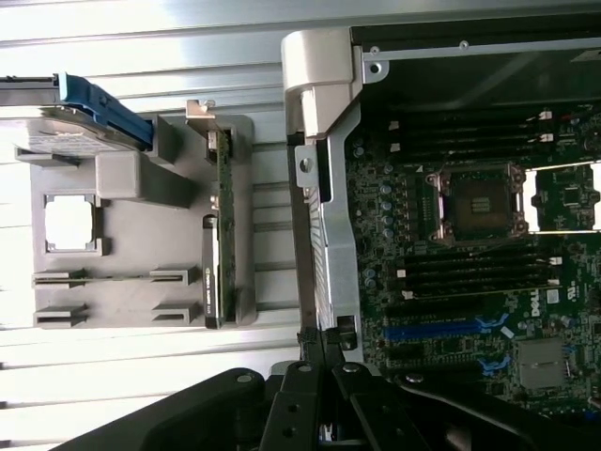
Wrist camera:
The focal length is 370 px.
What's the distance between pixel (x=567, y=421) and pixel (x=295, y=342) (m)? about 0.28 m
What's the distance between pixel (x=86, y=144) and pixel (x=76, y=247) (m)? about 0.11 m
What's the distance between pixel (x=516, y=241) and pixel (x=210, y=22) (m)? about 0.37 m
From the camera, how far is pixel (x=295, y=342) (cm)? about 37 cm
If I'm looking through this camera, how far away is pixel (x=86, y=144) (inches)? about 11 in
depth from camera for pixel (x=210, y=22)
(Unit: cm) about 37 cm
